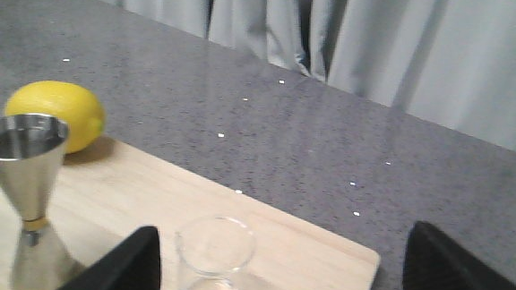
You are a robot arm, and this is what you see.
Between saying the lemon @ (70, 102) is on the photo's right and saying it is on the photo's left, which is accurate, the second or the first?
the second
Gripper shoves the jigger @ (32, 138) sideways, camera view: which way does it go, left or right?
left
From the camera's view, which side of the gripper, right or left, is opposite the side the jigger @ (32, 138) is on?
right
